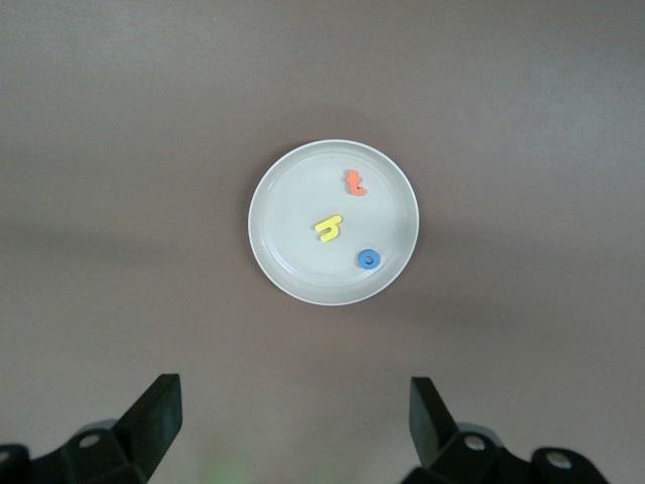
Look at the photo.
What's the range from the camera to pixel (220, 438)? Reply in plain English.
Pixel (220, 438) sits 56.5 cm from the camera.
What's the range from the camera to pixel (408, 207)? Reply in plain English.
Pixel (408, 207) sits 45.6 cm from the camera.
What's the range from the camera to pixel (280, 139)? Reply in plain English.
Pixel (280, 139) sits 44.4 cm from the camera.
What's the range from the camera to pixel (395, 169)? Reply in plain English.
Pixel (395, 169) sits 43.7 cm from the camera.
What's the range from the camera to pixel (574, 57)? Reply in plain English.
Pixel (574, 57) sits 43.4 cm from the camera.
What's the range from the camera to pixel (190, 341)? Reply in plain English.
Pixel (190, 341) sits 51.5 cm from the camera.
